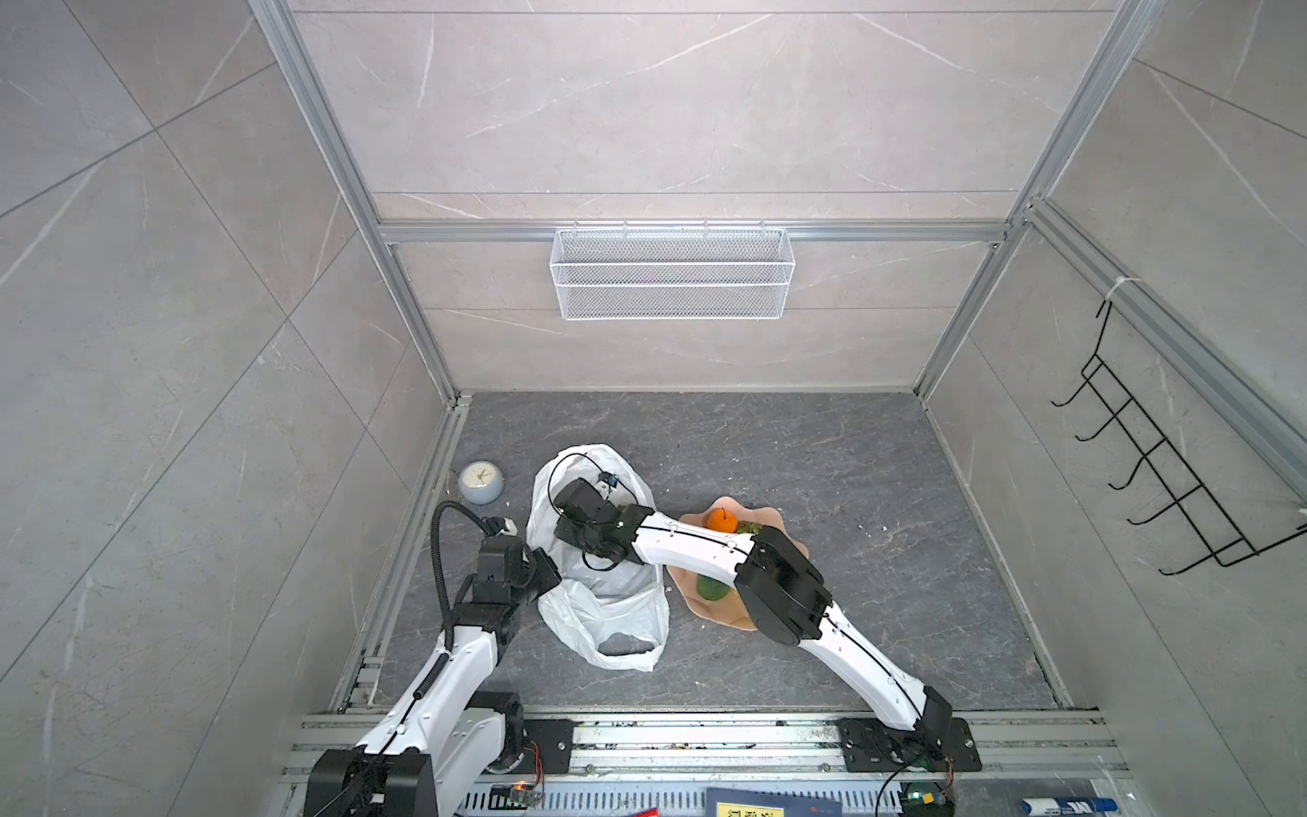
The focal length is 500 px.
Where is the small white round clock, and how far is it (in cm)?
(480, 482), 100.9 cm
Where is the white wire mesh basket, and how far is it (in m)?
(737, 281), 0.951 m
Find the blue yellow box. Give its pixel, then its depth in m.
(719, 802), 0.691 m
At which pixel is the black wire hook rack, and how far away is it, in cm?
(1226, 542), 59.9 cm
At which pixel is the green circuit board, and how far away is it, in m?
(918, 798), 0.720 m
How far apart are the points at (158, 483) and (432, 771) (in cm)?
45.0
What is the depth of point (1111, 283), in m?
0.723
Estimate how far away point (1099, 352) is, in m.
0.773
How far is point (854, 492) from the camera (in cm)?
104.7
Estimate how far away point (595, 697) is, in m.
0.798
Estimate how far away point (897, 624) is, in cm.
87.6
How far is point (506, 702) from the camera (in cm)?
66.2
